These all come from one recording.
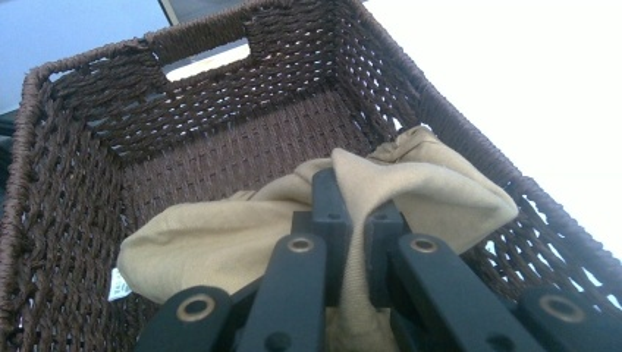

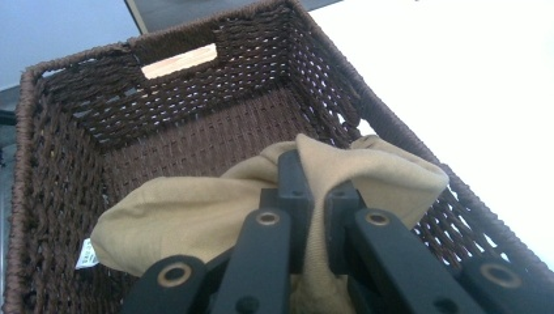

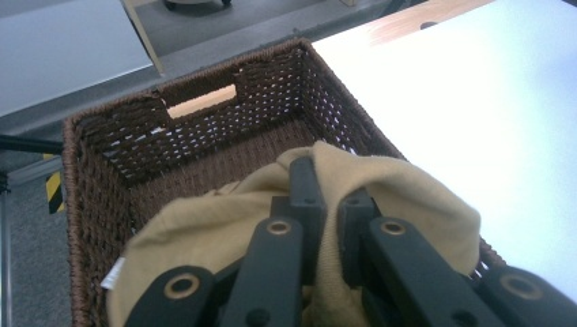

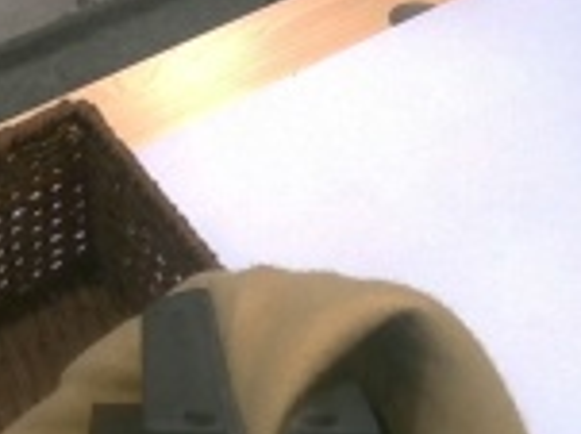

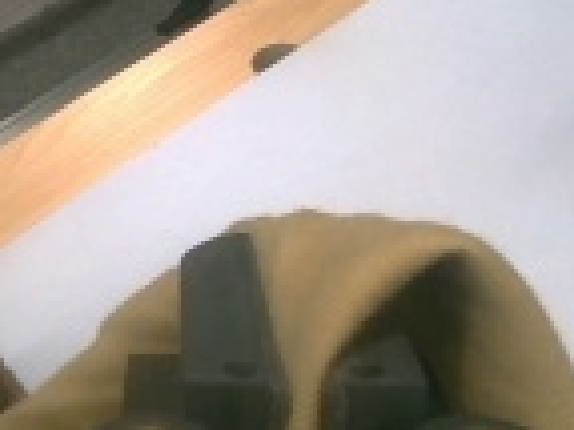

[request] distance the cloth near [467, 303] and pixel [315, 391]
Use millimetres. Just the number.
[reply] 26
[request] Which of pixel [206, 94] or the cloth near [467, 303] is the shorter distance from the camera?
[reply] cloth near [467, 303]
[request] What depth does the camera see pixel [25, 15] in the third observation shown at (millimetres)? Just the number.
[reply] 1013
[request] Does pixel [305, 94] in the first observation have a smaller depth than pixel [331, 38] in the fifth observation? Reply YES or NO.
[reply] YES
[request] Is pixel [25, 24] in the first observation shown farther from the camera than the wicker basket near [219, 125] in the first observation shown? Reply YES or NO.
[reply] YES
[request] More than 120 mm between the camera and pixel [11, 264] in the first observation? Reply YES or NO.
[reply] YES
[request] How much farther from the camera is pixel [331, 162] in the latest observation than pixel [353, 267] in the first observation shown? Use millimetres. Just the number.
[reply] 514
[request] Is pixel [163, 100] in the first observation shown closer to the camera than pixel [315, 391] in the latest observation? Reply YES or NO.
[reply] NO
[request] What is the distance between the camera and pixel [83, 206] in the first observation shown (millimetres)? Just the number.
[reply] 236
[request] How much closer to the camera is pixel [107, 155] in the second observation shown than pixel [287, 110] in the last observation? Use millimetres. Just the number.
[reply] 299
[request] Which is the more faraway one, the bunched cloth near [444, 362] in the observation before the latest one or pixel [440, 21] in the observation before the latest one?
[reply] pixel [440, 21] in the observation before the latest one
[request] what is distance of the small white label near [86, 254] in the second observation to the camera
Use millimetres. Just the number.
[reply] 218
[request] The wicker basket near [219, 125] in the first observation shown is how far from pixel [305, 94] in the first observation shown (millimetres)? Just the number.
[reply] 102
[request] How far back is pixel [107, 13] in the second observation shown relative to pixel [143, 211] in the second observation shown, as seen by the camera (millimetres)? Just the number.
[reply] 1016
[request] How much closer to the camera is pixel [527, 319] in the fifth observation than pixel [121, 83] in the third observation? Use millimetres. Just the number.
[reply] 1244
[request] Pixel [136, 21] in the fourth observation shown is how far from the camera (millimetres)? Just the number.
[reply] 1698
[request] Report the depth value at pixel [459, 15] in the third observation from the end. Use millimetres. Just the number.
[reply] 571
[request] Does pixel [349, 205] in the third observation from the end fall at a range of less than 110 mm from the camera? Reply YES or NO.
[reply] YES
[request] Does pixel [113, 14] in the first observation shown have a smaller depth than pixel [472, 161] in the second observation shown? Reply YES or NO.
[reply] NO
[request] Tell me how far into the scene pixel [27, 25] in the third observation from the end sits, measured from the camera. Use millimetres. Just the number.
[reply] 1034
